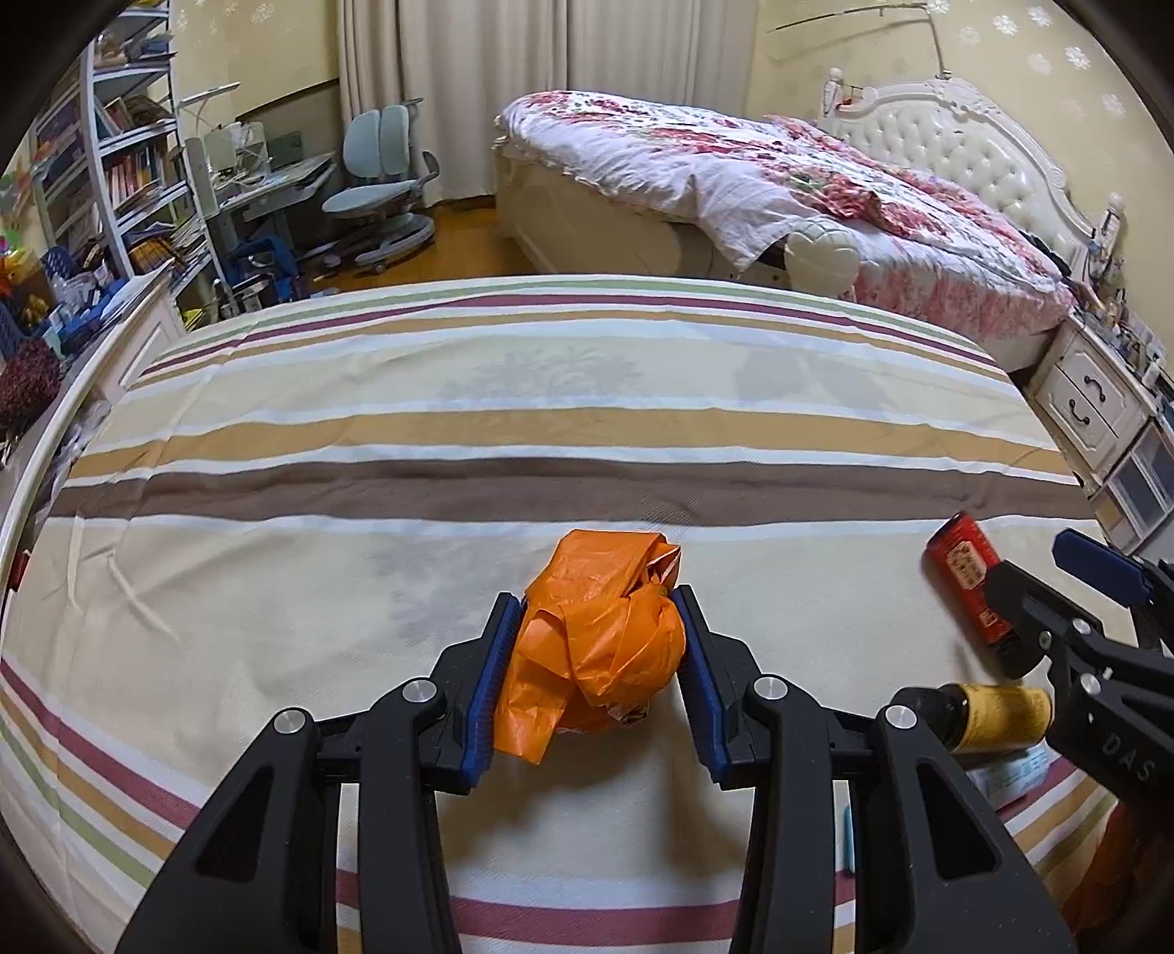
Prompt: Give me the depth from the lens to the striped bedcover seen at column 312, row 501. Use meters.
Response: 0.157 meters from the camera.

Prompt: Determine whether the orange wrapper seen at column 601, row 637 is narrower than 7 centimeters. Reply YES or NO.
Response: YES

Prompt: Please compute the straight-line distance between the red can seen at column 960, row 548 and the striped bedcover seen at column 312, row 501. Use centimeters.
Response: Close to 25.3 centimeters.

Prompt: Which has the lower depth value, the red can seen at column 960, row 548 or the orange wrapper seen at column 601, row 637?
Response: The orange wrapper is nearer the lens.

